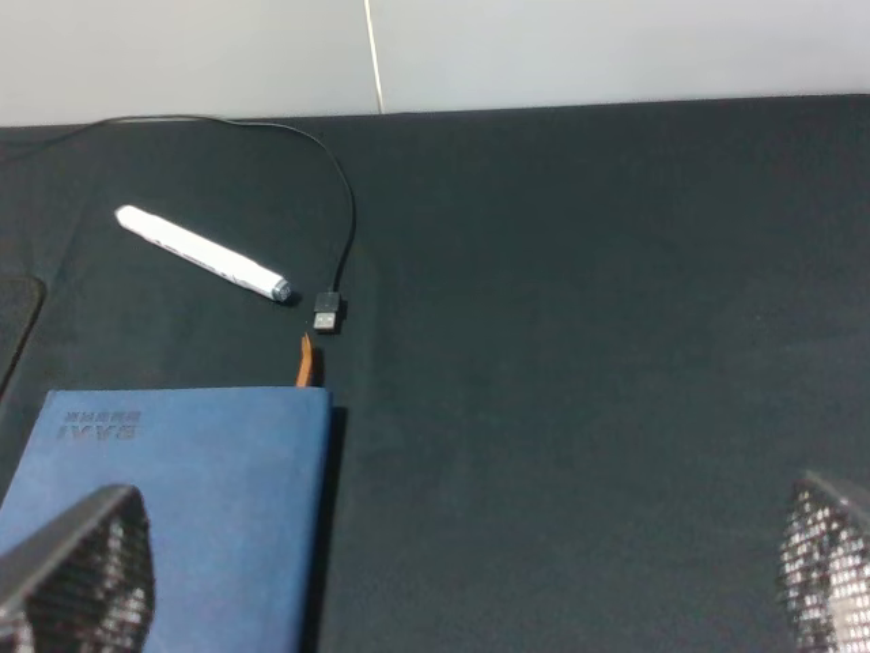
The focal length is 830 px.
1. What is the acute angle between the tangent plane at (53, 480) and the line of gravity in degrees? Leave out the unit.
89
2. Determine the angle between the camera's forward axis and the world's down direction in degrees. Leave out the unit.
42
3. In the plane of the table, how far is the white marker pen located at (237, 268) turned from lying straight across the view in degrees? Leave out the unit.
35
